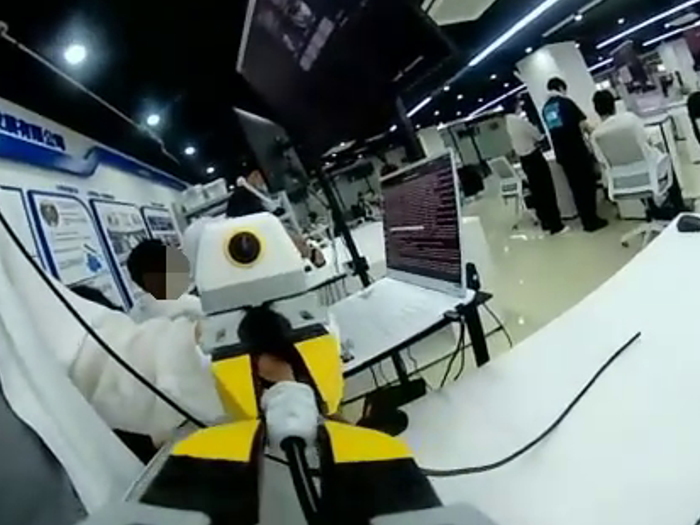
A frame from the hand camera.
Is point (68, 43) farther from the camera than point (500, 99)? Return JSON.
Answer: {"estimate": false}
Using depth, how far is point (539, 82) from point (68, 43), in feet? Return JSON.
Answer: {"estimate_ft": 20.7}
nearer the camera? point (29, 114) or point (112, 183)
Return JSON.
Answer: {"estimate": "point (29, 114)"}
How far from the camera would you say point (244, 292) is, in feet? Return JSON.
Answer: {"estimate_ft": 0.8}
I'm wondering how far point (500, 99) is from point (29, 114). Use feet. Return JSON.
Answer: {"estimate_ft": 20.3}
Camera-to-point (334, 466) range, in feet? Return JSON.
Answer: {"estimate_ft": 0.3}
